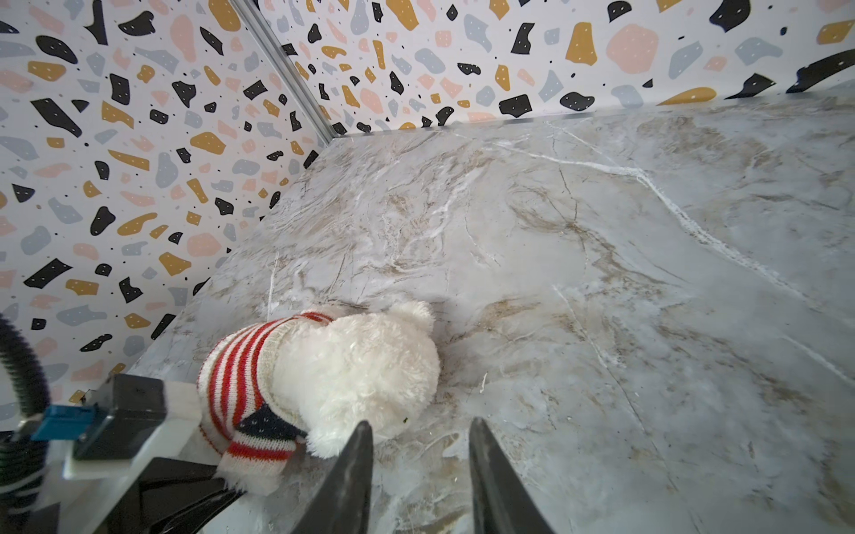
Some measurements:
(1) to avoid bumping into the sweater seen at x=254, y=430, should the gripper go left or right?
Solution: right
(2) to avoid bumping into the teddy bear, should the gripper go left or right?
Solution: right
